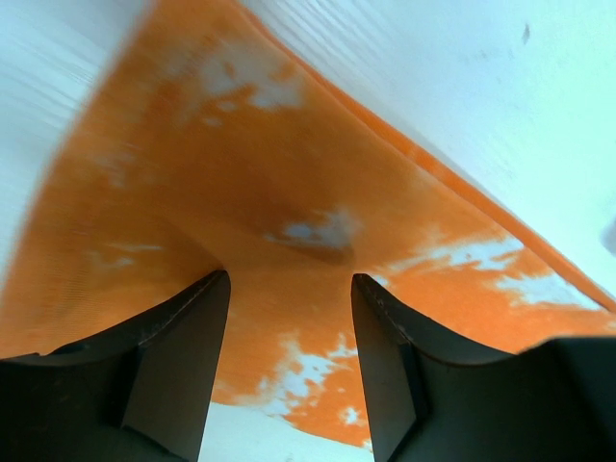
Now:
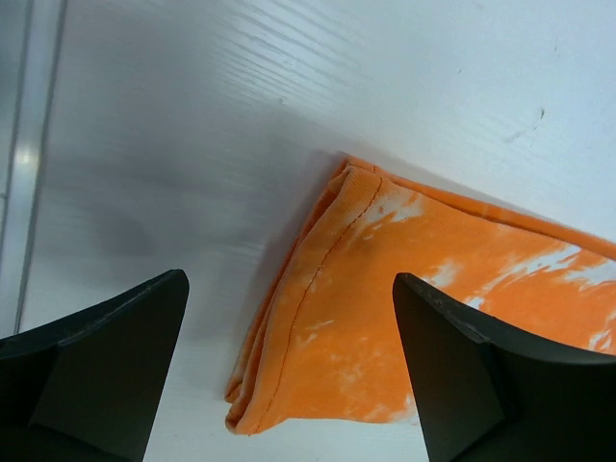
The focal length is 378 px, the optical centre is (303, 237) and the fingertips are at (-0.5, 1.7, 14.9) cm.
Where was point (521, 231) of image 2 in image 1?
[450, 192]
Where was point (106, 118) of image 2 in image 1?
out of view
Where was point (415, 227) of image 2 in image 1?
[289, 129]
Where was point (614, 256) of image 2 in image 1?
[560, 271]
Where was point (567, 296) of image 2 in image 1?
[494, 309]
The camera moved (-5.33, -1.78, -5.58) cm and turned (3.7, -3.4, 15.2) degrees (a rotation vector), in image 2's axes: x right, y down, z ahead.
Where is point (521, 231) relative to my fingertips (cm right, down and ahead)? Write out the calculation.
Same point in image 1: (450, 192)
Lens distortion: small
Corrected for the turn = (450, 192) rotated by (-3.7, 3.4, -15.2) degrees = (461, 175)
Disparity in x = 461 - 521 = -60 px
Pixels from centre = 461 - 303 = 158 px
Depth = (focal length * move right - pixels from centre * move ahead) / disparity = (378 * (-5.33) - 158 * (-5.58)) / (-60) = (-2014.74 - (-881.64)) / (-60) = -1133.1 / (-60) = 18.9 cm
Right of the camera ≈ 11.1 cm
Down from the camera ≈ -0.3 cm
From the fingertips = (right, down, depth) - fingertips = (11.1, -0.3, 18.9) - (-0.5, 1.7, 14.9) = (11.6, -2.0, 4.0) cm
Would the fingertips close on that exact spot? no
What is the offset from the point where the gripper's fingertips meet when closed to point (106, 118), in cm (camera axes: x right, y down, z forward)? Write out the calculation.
Same point in image 1: out of view, so can't triangulate
Estimated depth ≈ 13.2 cm
Right of the camera = (x - centre x) * depth / focal length = (106 - 303) * 13.2 / 378 = -6.9 cm
Down from the camera = (y - centre y) * depth / focal length = (118 - 237) * 13.2 / 378 = -4.2 cm
From the fingertips = (right, down, depth) - fingertips = (-6.9, -4.2, 13.2) - (-0.5, 1.7, 14.9) = (-6.4, -5.9, -1.7) cm
Would the fingertips close on that exact spot? no
